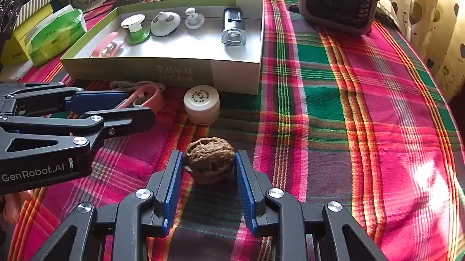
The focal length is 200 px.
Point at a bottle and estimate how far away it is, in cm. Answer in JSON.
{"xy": [201, 104], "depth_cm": 14.3}
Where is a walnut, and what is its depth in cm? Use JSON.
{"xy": [209, 159], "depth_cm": 10.8}
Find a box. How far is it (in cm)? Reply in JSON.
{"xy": [234, 80], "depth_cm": 15.9}
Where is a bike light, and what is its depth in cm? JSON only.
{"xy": [232, 29], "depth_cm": 20.1}
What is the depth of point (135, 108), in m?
0.130
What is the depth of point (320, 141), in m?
0.129
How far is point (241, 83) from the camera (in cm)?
16.0
